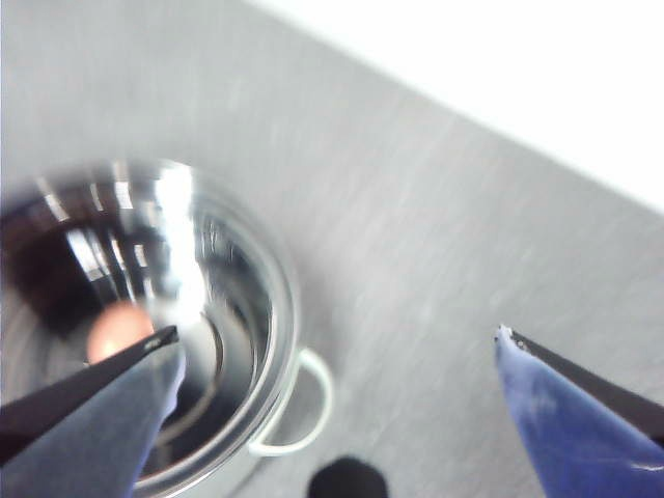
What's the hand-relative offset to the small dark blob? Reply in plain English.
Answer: 0.3 inches right, 10.2 inches down and 7.4 inches forward to reach the small dark blob.
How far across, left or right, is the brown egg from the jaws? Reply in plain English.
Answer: Estimate: 6.5 inches left.
